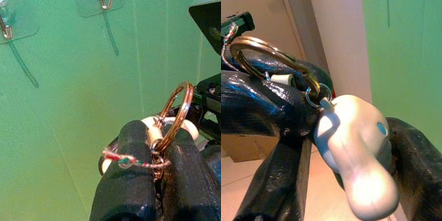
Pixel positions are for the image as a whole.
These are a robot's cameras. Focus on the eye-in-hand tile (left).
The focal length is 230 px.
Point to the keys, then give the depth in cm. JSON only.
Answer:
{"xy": [162, 127], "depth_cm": 9.4}

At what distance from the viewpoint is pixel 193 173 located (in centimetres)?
6.4

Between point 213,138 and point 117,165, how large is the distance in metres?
0.083

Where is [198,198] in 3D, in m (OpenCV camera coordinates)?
(0.023, 0.023, 0.058)

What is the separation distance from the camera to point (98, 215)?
0.061 metres

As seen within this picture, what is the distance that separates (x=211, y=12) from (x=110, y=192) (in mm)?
93

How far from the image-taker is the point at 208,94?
0.120 meters

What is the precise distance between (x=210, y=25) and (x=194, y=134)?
5.6 cm

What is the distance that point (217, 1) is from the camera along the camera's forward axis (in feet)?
0.315

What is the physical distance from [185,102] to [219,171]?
0.031 meters

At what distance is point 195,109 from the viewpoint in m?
0.132

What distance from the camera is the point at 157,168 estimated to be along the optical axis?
70 millimetres

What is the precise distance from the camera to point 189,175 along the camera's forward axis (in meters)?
0.063

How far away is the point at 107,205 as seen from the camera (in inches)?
2.39

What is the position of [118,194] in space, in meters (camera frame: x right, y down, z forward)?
(0.002, 0.022, 0.061)
